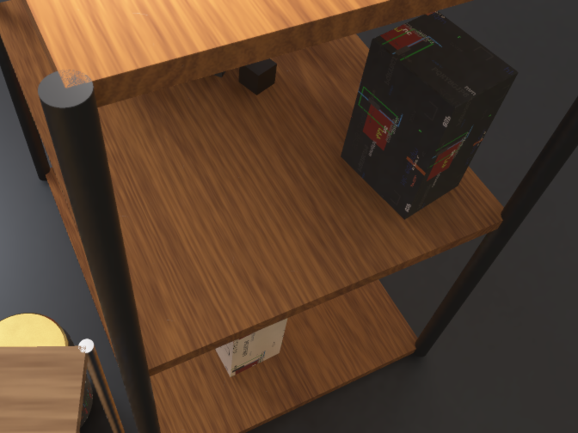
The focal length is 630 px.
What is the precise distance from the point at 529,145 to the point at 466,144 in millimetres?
515

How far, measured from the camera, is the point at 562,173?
0.90m

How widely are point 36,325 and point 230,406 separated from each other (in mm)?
215

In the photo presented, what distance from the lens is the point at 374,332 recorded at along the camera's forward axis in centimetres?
71.6

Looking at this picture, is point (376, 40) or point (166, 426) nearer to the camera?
point (376, 40)

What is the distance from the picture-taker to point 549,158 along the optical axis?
1.457 feet

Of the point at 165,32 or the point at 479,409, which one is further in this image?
the point at 479,409

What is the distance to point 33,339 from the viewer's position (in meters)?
0.54

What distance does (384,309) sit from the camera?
0.73m

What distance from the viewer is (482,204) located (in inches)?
20.27

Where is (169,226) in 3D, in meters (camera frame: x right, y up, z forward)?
(-0.089, -0.007, 0.470)

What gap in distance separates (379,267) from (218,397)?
0.28 m

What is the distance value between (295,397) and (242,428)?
2.54 inches

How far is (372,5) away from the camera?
0.24 m

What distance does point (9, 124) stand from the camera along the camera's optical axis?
2.784 ft

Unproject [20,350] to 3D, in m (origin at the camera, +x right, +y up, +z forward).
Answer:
(-0.167, -0.084, 0.386)
